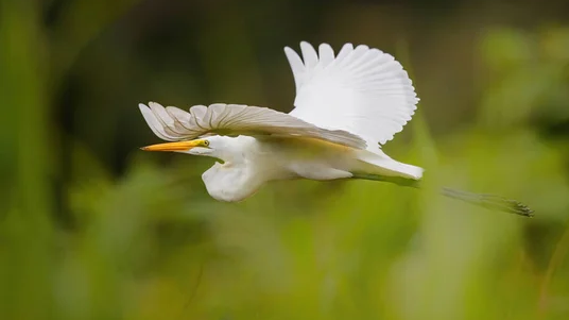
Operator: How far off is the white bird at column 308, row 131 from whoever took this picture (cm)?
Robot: 212.7
